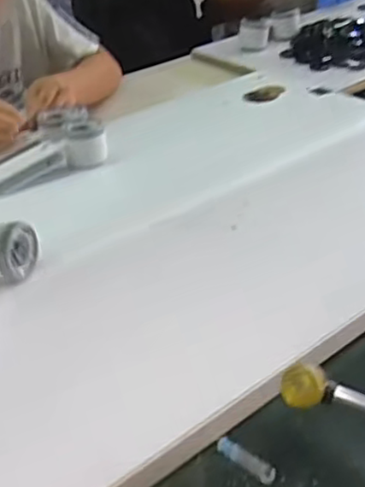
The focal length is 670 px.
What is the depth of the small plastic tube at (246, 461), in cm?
49.8
